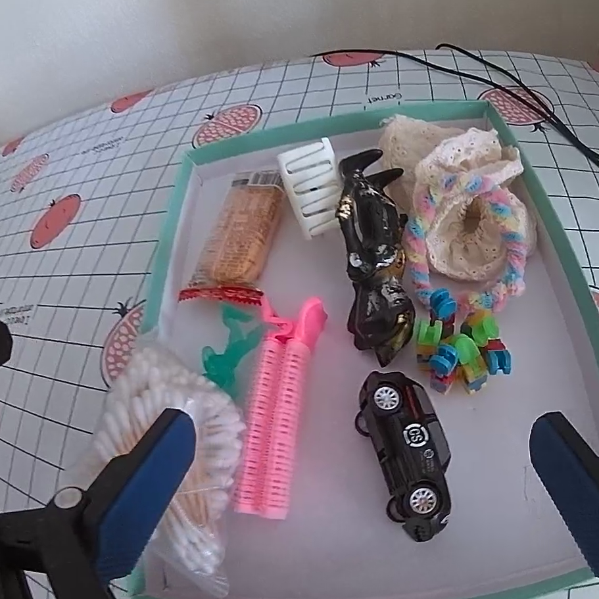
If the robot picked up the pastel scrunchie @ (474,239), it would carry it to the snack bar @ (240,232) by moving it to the left in the frame.
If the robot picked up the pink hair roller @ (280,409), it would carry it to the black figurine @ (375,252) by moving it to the right in the frame.
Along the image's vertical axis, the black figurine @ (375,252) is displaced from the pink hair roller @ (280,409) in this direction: up.
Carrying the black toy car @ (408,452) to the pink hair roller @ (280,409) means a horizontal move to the left in the frame.
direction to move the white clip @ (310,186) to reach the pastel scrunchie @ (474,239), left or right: right
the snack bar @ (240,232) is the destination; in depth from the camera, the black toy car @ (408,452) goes farther
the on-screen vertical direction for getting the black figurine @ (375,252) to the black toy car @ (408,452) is down
